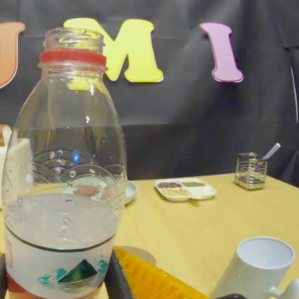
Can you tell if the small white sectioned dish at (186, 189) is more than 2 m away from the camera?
No
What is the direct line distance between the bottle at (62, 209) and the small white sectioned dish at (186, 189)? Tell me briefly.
Somewhere around 0.608 m.
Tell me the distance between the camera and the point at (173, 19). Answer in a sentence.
I'd say 0.930 m.
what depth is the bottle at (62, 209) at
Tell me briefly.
0.090 m.
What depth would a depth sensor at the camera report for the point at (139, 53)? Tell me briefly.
Approximately 0.870 m.
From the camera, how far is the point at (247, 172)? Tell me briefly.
0.754 m.
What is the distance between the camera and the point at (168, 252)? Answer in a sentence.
The camera is 0.380 m from the point at (168, 252).
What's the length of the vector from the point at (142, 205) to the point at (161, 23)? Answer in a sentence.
The distance is about 0.791 m.
